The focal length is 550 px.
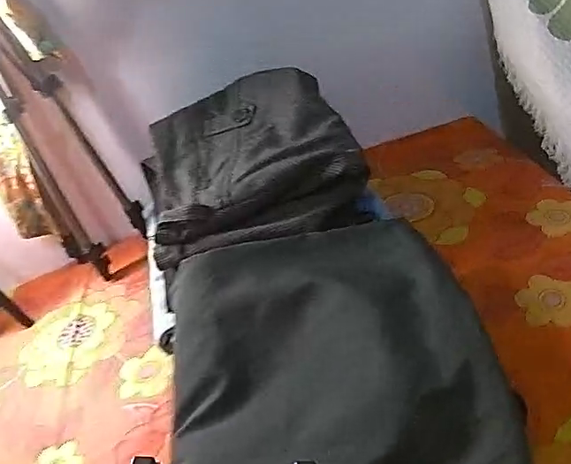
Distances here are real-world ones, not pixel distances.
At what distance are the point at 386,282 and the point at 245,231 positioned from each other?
13.9 centimetres

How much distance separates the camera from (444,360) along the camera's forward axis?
33.2 centimetres

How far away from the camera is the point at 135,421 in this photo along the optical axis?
42.7 centimetres

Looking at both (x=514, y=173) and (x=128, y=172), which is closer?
(x=514, y=173)

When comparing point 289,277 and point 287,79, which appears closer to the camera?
point 289,277

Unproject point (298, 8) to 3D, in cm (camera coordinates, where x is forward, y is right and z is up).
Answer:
(61.0, 2.1, 26.8)

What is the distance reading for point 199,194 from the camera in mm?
503

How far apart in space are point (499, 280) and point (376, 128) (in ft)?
1.06

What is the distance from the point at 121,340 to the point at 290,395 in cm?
24.2

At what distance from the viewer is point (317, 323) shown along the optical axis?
38.6 centimetres

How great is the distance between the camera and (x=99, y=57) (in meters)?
0.60

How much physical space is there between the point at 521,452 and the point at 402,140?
19.50 inches

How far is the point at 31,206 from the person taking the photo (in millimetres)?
636

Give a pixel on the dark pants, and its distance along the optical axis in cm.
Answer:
[338,391], 34.3 cm

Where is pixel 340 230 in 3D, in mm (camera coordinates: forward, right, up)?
(453, 46, 2)

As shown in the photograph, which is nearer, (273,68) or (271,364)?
(271,364)

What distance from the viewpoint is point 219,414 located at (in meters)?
0.37

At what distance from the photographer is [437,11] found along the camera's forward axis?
63.3cm
